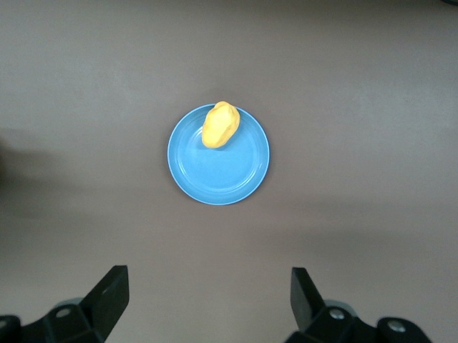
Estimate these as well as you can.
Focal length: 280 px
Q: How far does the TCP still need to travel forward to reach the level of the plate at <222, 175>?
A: 402 millimeters more.
